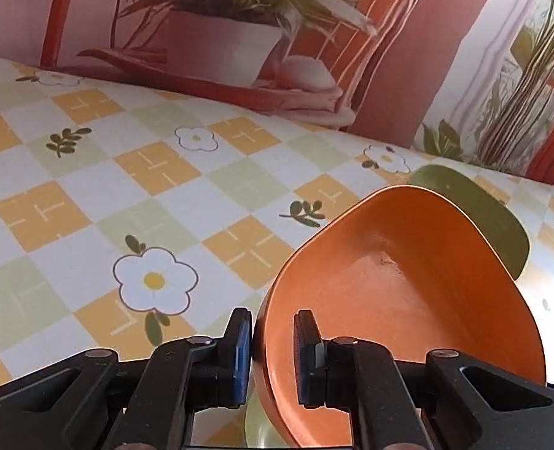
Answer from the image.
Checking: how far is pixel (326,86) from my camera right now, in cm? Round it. 59 cm.
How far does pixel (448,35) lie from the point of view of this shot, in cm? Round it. 56 cm.
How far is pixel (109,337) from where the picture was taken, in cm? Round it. 26 cm.
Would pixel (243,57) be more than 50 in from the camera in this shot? No.
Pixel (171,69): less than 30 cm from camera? No.
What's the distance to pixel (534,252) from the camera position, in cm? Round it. 47 cm.
